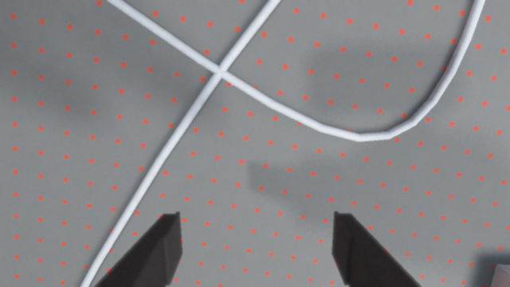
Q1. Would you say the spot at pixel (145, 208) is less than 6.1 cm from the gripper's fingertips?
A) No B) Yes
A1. A

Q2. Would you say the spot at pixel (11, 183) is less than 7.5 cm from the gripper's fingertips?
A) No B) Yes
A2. A

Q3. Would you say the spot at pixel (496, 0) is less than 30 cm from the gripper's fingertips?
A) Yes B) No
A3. A

